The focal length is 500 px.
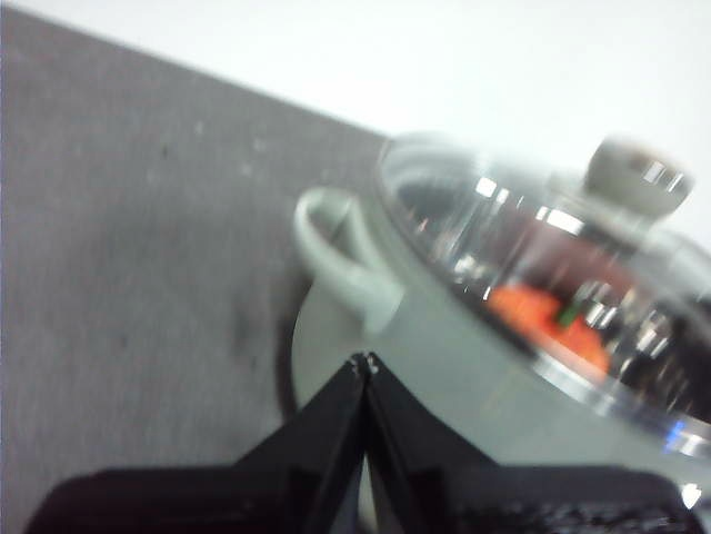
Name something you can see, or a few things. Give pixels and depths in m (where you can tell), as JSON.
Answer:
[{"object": "table", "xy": [133, 223], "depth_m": 0.375}, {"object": "glass lid", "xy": [533, 257]}, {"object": "steamer", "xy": [446, 367], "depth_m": 0.197}]

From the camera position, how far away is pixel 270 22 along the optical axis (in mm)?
692

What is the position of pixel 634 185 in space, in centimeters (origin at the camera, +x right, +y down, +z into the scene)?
(12.4, -3.8, 23.3)

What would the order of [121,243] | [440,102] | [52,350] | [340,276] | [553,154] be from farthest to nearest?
1. [553,154]
2. [440,102]
3. [121,243]
4. [52,350]
5. [340,276]

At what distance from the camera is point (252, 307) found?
35.2 centimetres

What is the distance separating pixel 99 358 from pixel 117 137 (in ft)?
0.911

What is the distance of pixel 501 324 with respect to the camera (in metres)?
0.182

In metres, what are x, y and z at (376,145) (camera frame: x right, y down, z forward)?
(0.018, -0.186, 0.765)

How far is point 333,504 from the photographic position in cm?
8.6

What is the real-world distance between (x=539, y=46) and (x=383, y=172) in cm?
67.2

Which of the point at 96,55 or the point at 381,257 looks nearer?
the point at 381,257

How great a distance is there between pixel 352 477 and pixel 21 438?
0.188m

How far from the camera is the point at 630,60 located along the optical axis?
83.8 cm

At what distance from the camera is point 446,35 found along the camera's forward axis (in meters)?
0.753

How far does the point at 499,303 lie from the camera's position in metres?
0.277

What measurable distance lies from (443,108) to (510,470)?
2.724ft

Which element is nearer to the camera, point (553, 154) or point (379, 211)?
point (379, 211)

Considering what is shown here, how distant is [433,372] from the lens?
20.0 centimetres
